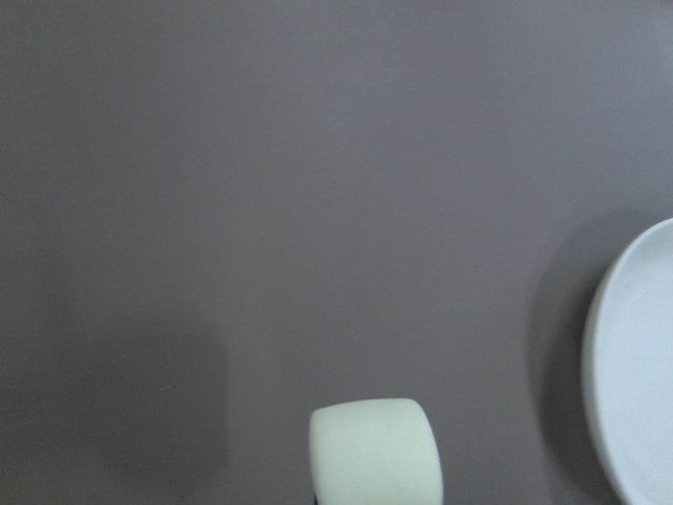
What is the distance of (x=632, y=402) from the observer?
0.28 m

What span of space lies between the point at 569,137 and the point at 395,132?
12.7 centimetres

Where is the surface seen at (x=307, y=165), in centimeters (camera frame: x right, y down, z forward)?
(-1.5, -4.6, 25.3)

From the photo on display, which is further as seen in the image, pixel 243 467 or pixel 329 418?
pixel 243 467

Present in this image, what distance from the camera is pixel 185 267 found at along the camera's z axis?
222mm

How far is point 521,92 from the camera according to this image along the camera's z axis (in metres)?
0.31

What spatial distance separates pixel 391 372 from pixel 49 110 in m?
0.20

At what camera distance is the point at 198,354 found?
8.53 inches

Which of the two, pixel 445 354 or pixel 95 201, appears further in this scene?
pixel 445 354

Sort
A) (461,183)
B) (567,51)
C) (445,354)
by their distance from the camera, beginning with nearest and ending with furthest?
(445,354) < (461,183) < (567,51)

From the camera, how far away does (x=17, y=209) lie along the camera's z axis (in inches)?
8.02

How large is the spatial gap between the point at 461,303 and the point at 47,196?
206mm

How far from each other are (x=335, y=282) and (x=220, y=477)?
102 mm

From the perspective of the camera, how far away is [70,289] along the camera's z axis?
0.20m

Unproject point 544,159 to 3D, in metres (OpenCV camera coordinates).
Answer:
(0.131, -0.061, 0.308)

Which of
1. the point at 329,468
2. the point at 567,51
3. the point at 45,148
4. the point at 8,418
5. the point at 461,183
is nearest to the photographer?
the point at 329,468

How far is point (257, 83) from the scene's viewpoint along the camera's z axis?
0.25 m

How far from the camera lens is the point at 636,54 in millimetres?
361

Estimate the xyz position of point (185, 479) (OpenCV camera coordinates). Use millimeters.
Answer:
(-64, 94, 205)

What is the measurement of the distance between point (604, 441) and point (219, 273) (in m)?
0.22

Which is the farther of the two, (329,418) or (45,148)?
(45,148)

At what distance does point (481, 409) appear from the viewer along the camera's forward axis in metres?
0.26

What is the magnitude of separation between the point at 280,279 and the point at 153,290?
5.8cm
